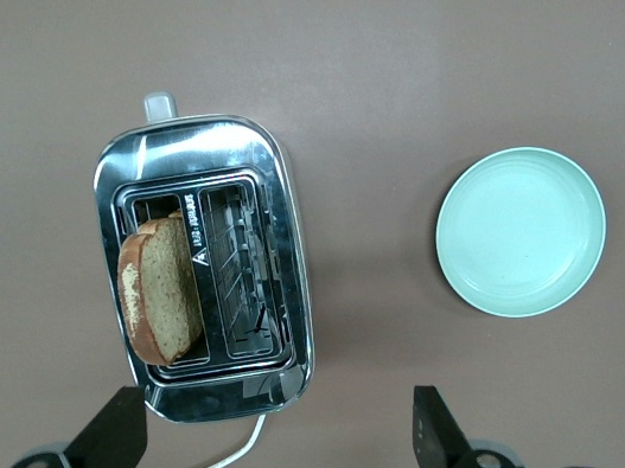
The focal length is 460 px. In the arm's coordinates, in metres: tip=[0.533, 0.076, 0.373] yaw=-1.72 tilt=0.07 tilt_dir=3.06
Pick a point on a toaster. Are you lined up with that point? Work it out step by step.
Toaster: pixel (212, 167)
Spot straight below the gripper: (295, 261)
Gap right in the image ≈ -0.061 m
Gap up in the image ≈ 0.075 m
Image right, in the arm's axes = (cos(yaw), sin(yaw)) = (cos(-1.72), sin(-1.72)) = (-0.149, -0.989)
Image up, in the arm's axes = (-sin(yaw), cos(yaw)) = (0.989, -0.149)
Move = gap right × image right + gap up × image up = -0.061 × (-0.149, -0.989) + 0.075 × (0.989, -0.149) = (0.083, 0.049) m
Goal = tip + move = (0.533, 0.076) + (0.083, 0.049) = (0.616, 0.125) m
Distance to move = √(0.083² + 0.049²) = 0.096 m
Lined up (within 0.02 m)? 0.096 ≥ 0.02, so no
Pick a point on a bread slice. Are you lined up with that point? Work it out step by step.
Bread slice: pixel (159, 300)
Spot straight below the gripper: (295, 261)
Gap right in the image ≈ -0.100 m
Gap up in the image ≈ -0.020 m
Image right, in the arm's axes = (cos(yaw), sin(yaw)) = (cos(-1.72), sin(-1.72)) = (-0.149, -0.989)
Image up, in the arm's axes = (-sin(yaw), cos(yaw)) = (0.989, -0.149)
Move = gap right × image right + gap up × image up = -0.100 × (-0.149, -0.989) + (-0.020) × (0.989, -0.149) = (-0.005, 0.102) m
Goal = tip + move = (0.533, 0.076) + (-0.005, 0.102) = (0.528, 0.178) m
Distance to move = √((-0.005)² + 0.102²) = 0.102 m
Lined up (within 0.02 m)? 0.102 ≥ 0.02, so no
